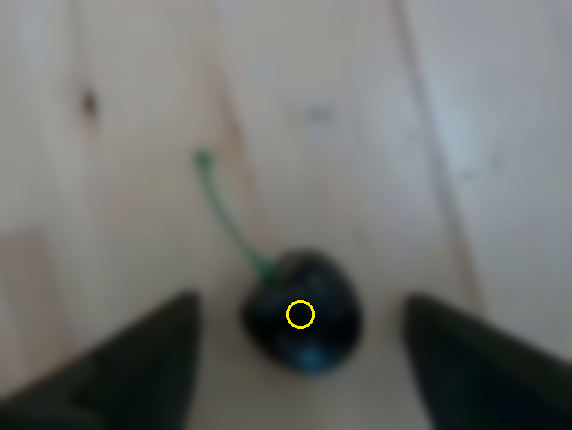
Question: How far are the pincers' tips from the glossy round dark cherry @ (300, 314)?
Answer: It's 0.7 cm.

